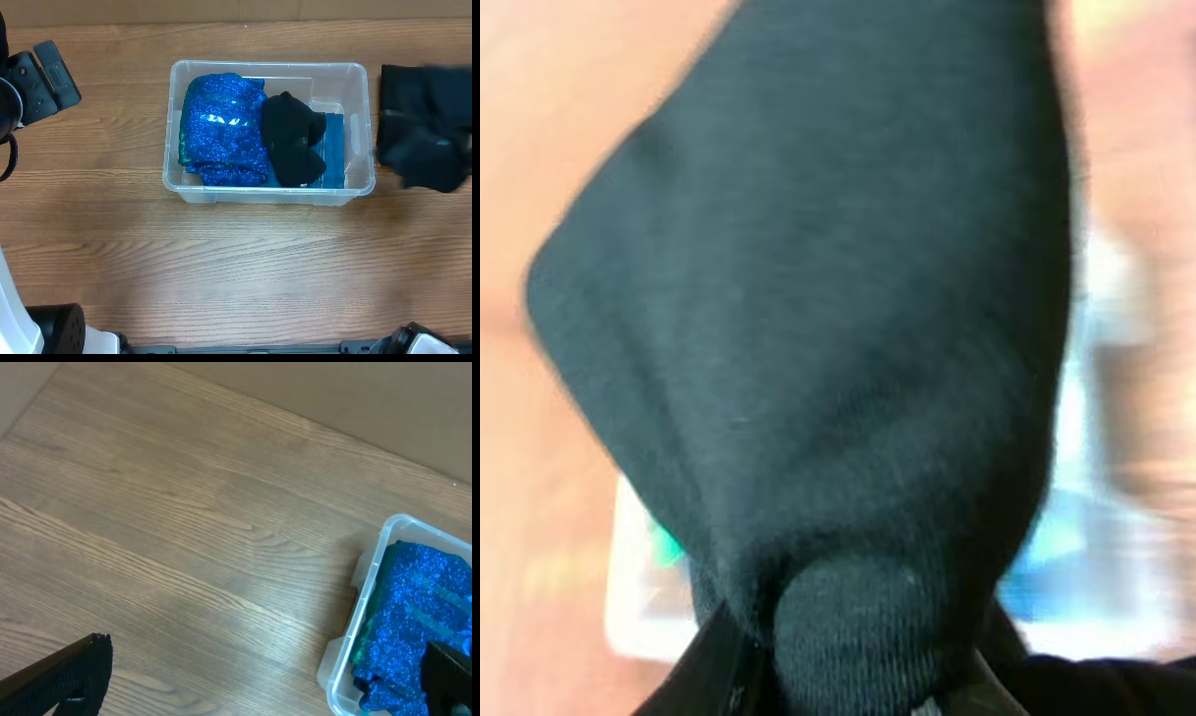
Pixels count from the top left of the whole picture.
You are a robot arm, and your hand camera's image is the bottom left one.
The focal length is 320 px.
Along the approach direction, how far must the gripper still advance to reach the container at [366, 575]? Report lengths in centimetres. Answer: 29.3
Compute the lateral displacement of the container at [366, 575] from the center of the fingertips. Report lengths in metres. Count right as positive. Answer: 0.136
